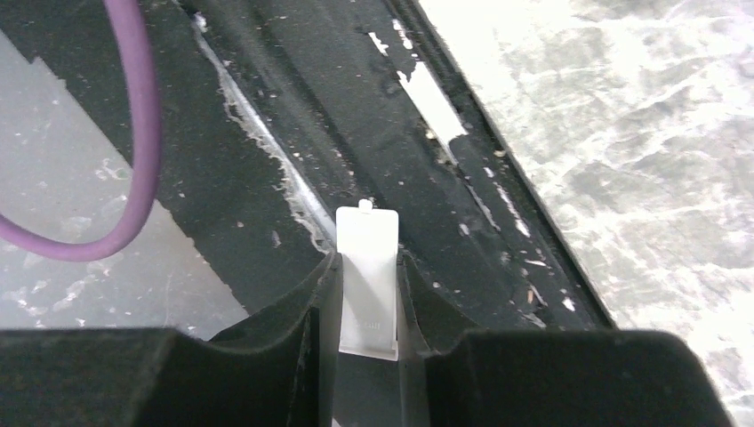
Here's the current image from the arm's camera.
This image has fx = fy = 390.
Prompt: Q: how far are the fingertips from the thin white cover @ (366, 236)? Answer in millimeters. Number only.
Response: 14

